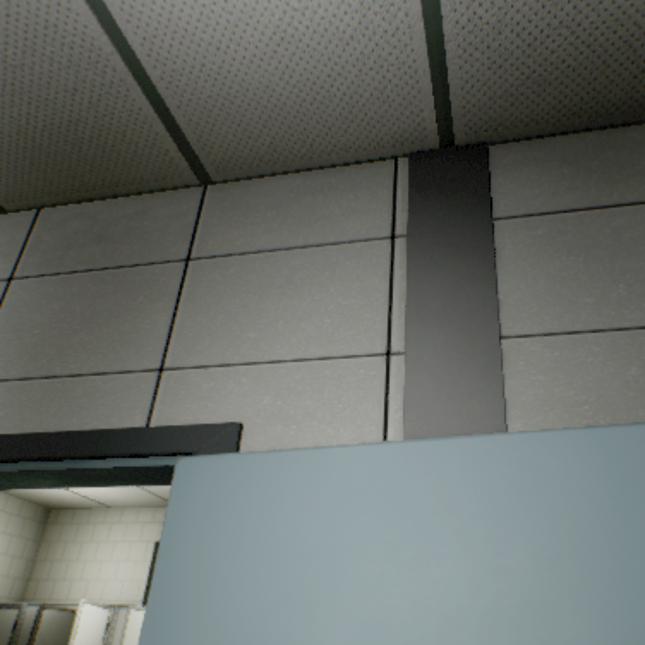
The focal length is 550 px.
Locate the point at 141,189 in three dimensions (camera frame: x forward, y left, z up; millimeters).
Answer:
(2534, 746, 537)

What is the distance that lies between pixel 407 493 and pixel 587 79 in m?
1.51

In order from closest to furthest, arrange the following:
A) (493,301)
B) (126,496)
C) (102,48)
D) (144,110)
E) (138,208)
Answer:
(493,301), (102,48), (144,110), (138,208), (126,496)

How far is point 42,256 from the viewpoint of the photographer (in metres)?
2.54

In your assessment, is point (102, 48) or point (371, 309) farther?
point (102, 48)

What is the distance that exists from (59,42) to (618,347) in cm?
202

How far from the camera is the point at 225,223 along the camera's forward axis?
2.33 m

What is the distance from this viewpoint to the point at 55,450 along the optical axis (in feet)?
6.28

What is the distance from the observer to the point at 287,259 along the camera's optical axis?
2.12 metres

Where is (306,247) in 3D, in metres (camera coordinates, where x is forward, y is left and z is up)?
(2.13, 0.05, 0.26)

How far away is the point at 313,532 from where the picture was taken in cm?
137

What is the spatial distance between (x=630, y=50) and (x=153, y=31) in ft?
4.96

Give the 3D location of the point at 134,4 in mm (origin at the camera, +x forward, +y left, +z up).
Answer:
(1895, 550, 940)

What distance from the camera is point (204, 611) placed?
137cm

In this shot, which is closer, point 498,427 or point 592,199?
point 498,427

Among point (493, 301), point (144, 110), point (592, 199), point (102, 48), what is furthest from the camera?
point (144, 110)

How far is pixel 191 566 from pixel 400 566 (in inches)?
23.0

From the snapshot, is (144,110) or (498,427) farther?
(144,110)

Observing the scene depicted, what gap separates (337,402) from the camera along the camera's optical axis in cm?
172

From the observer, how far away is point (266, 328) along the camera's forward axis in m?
1.97

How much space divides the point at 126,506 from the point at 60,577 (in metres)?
1.19

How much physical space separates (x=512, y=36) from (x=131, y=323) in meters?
1.63

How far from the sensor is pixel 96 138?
234 centimetres
